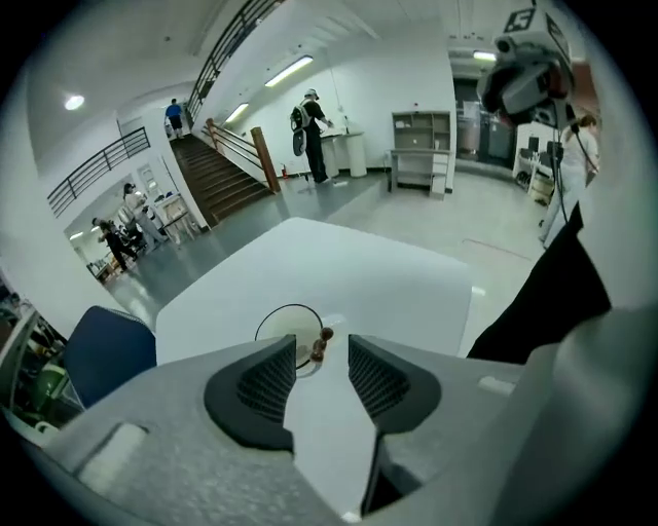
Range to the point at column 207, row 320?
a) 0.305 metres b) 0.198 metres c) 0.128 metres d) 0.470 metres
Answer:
a) 0.305 metres
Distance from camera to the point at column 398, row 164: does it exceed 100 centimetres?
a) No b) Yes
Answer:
b) Yes
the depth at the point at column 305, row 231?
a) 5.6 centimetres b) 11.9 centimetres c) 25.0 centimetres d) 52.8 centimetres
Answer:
d) 52.8 centimetres
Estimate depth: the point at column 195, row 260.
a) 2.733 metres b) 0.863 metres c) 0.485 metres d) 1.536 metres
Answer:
d) 1.536 metres
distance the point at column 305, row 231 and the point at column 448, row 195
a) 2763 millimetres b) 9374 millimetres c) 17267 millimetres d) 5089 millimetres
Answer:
a) 2763 millimetres
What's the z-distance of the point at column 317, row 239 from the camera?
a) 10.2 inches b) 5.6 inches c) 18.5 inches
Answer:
c) 18.5 inches
